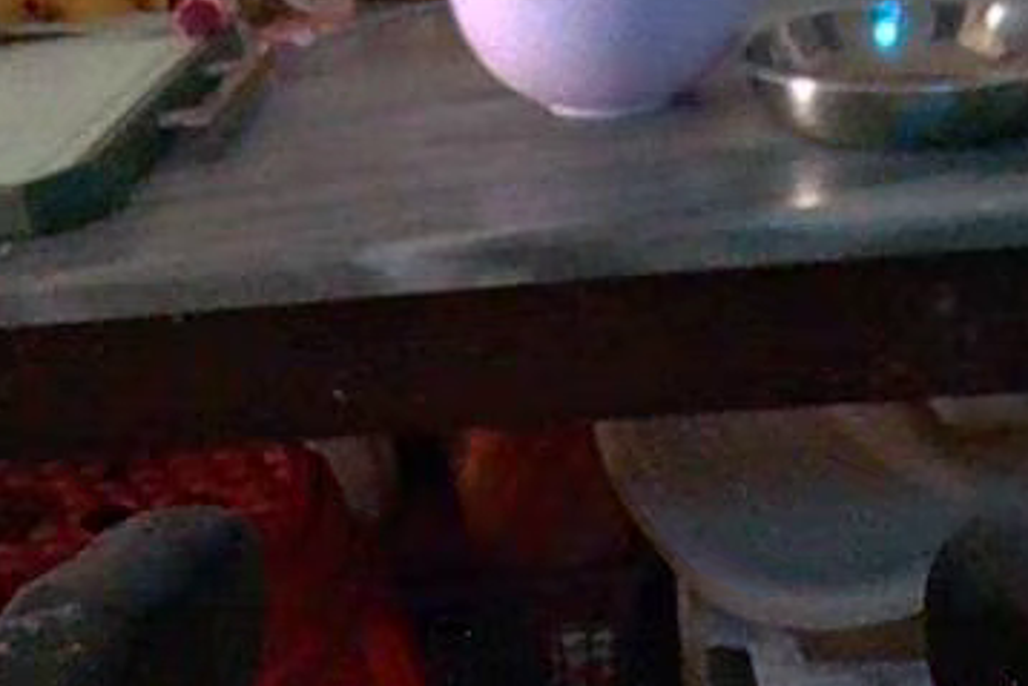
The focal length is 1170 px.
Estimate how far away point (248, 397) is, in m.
0.432
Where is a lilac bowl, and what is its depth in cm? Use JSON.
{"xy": [604, 12], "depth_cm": 44.7}
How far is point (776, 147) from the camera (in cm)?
43.5
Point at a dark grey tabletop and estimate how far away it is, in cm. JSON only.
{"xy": [458, 193], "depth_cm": 42.7}
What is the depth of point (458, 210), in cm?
41.5
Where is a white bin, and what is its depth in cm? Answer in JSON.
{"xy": [831, 678], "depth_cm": 89.1}
